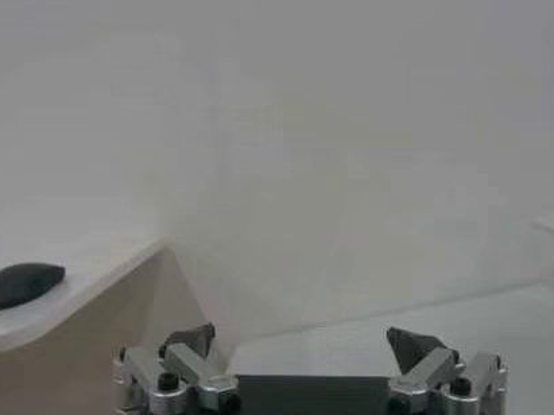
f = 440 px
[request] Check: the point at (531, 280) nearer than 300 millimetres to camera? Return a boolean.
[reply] False
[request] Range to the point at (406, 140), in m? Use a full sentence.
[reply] The point at (406, 140) lies at roughly 0.65 metres from the camera.
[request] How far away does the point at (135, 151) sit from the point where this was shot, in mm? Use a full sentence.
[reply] In camera coordinates, the point at (135, 151) has a depth of 699 millimetres.
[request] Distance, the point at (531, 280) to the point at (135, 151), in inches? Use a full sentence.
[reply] Between the point at (531, 280) and the point at (135, 151), the distance is 25 inches.
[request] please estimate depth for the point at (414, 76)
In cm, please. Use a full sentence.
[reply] The point at (414, 76) is at a depth of 63 centimetres.
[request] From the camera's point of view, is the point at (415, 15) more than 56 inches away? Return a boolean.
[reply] False
